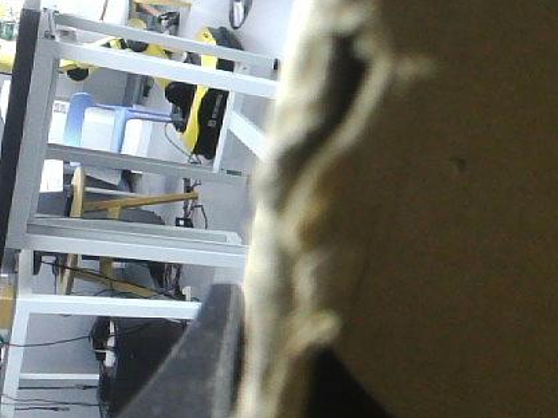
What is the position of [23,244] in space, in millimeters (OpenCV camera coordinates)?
(-753, 104, 1949)

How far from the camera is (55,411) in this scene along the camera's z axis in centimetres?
252.8

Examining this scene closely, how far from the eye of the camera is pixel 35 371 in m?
2.508

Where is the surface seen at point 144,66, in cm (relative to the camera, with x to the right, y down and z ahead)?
(-40.3, -42.7, 194.2)

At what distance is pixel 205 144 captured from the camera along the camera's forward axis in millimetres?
3290

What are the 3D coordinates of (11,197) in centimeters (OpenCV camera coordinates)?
(-75.5, -3.2, 185.4)

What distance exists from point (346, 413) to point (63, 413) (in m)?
2.699

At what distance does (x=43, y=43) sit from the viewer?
171.6 centimetres

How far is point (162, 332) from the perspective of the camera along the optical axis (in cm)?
222.7

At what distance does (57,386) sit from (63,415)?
0.115m

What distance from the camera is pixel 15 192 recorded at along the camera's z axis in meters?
1.853

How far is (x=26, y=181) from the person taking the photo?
184.9cm

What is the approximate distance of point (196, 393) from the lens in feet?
0.269

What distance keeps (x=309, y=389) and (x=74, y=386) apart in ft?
8.716

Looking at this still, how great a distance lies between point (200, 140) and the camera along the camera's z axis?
3.287m

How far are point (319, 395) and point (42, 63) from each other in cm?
181.7
